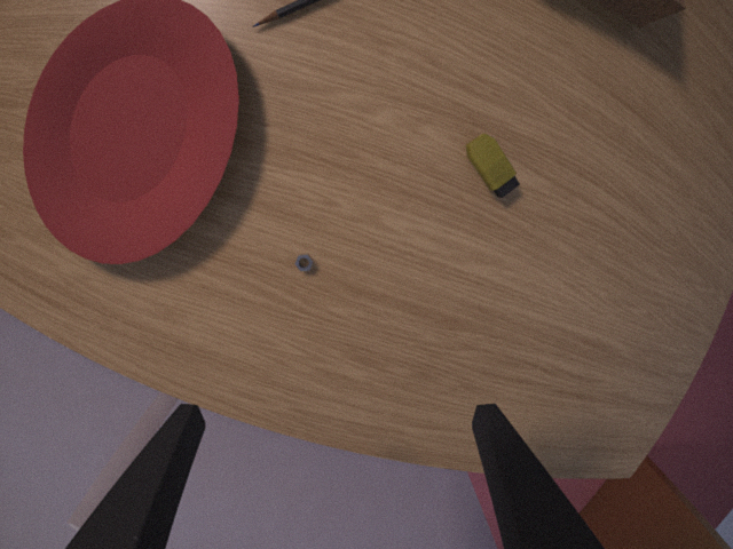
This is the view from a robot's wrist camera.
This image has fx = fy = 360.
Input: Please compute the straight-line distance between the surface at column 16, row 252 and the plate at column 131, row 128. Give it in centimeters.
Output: 16.0 cm
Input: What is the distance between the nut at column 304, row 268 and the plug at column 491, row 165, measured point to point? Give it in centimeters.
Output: 12.8 cm
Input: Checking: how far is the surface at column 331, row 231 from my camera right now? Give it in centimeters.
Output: 21.4 cm
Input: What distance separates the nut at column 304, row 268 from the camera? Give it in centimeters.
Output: 21.4 cm
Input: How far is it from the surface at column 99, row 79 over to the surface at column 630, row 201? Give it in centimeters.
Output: 39.2 cm
